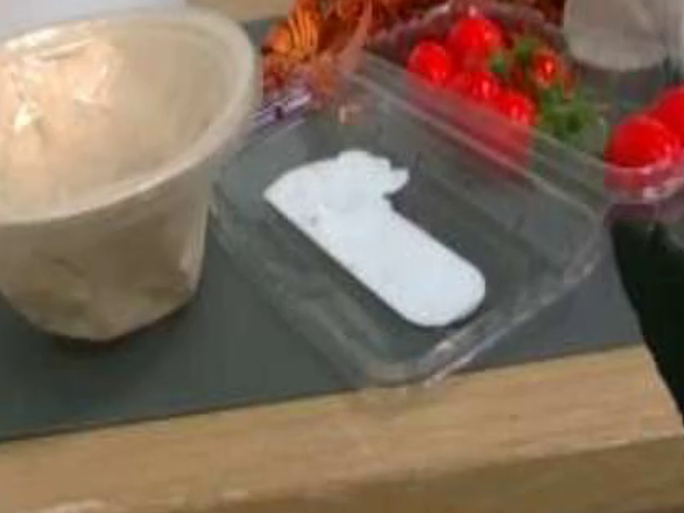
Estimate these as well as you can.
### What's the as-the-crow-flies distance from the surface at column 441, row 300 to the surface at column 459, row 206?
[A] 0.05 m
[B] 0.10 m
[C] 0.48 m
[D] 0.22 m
A

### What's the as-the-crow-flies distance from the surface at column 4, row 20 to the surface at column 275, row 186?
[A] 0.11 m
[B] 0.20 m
B

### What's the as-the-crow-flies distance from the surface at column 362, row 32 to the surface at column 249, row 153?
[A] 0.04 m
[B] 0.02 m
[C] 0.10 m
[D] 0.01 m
C

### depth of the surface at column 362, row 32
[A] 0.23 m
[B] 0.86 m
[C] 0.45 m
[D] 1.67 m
C

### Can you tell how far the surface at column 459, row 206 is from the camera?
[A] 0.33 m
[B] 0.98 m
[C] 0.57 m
A

